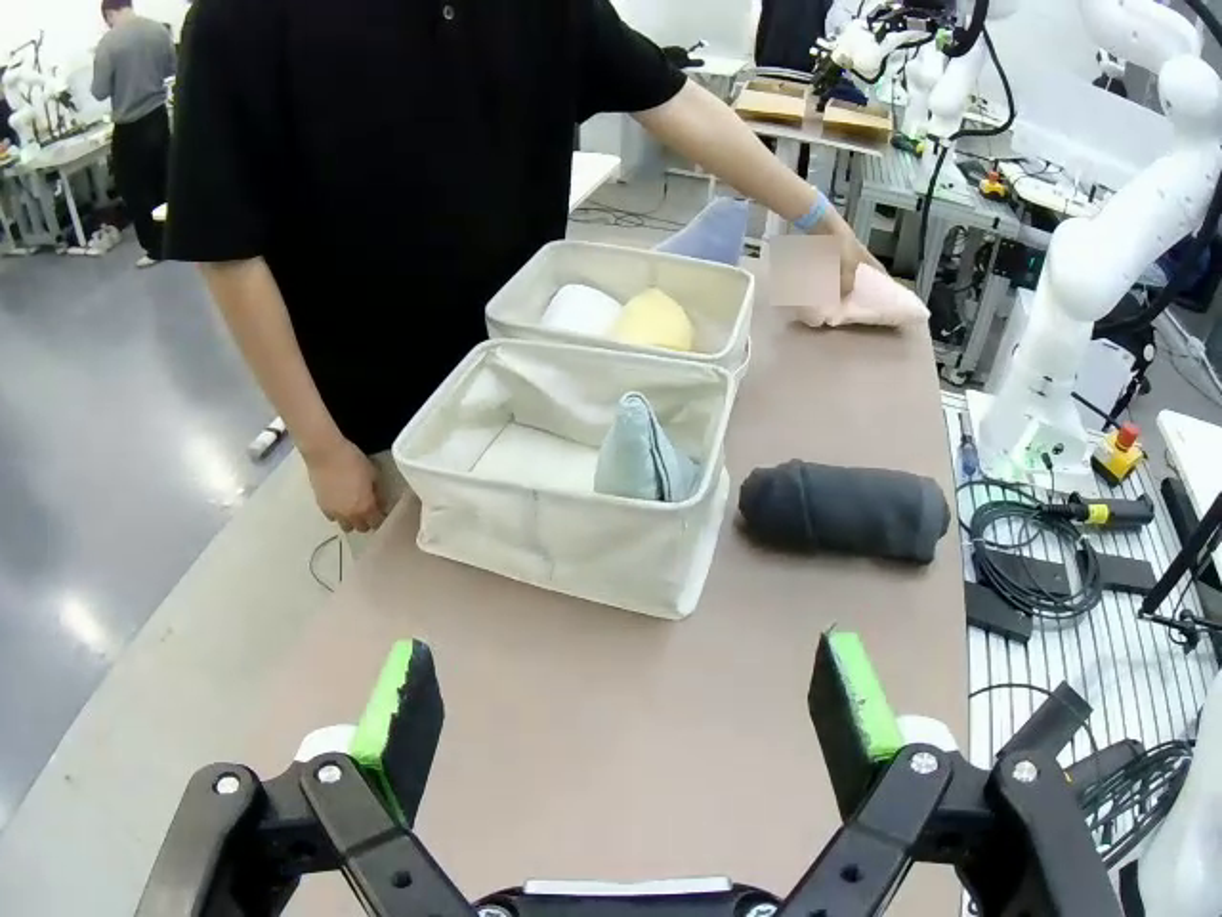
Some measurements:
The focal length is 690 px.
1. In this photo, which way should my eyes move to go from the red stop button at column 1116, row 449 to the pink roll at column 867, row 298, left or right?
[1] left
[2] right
1
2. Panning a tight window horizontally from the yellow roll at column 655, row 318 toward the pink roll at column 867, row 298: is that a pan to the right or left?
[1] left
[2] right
2
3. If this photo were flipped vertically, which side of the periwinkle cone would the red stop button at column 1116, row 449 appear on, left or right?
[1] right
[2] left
1
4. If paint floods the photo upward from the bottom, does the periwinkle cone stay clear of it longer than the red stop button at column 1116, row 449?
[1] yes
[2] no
1
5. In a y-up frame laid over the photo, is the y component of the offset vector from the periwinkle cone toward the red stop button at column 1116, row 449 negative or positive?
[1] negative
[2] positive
1
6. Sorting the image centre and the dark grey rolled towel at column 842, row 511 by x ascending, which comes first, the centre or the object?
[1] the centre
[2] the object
1
